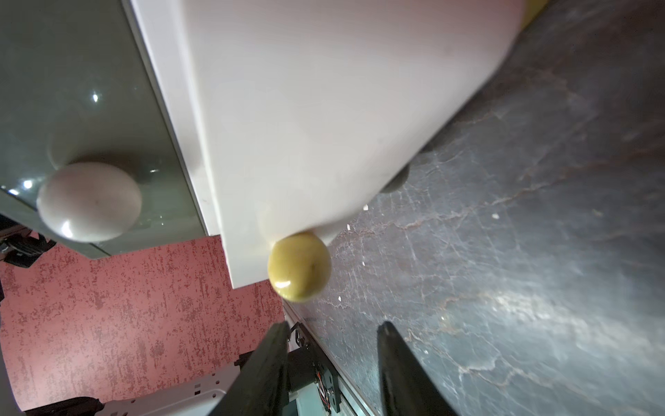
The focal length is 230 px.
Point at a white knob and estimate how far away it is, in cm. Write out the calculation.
Position in the image: (88, 202)
Opposite edges: (89, 162), (89, 242)
Size in the image = 242 - 162 = 80 px
Real size ~ 2.8 cm
Distance = focal length * real size / size in the image = 230 * 2.8 / 80 = 8.1 cm
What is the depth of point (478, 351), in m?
0.151
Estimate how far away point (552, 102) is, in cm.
10.0
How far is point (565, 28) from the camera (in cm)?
9.3
